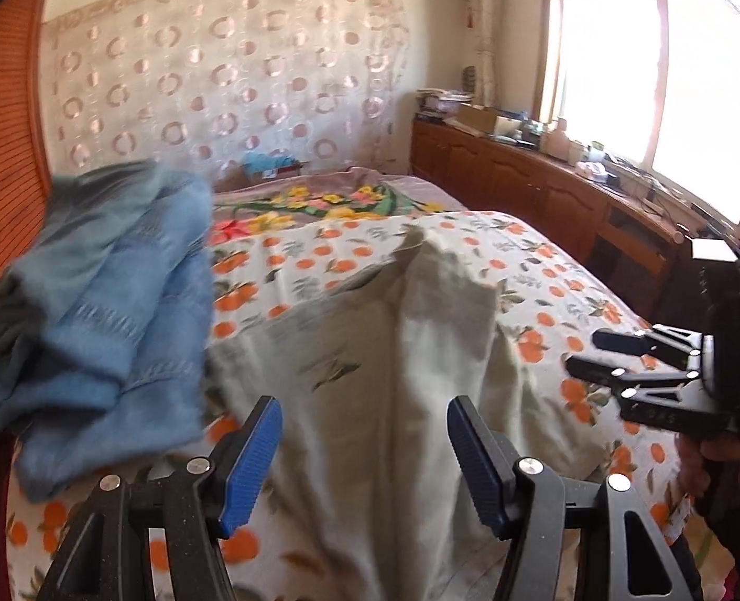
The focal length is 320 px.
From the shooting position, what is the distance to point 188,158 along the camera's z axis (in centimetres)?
157.5

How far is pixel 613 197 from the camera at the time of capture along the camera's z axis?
999mm

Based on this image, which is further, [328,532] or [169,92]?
[169,92]

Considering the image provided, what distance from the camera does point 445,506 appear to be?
13.7cm

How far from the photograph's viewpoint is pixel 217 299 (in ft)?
0.938

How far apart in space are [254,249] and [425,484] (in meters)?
0.313

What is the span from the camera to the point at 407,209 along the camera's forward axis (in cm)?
115.3

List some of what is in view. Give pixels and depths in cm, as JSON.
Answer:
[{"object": "floral blanket", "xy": [319, 208], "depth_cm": 110.2}, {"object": "orange-print bedsheet", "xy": [545, 265], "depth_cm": 38.4}, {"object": "wooden cabinet", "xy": [554, 196], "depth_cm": 127.7}]

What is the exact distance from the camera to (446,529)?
5.11 inches

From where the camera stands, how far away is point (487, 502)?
6.8cm

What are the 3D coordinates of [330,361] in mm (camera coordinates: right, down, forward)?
(-28, 43, 228)

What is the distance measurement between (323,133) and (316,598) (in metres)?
2.148

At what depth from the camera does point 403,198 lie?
124.1cm

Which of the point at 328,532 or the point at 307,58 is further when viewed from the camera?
the point at 307,58

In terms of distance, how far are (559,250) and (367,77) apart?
189.8cm

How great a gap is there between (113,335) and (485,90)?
7.572 ft

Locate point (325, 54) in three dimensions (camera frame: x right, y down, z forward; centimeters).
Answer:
(-26.0, -150.8, 153.7)

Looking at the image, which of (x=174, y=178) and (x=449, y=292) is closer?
(x=449, y=292)
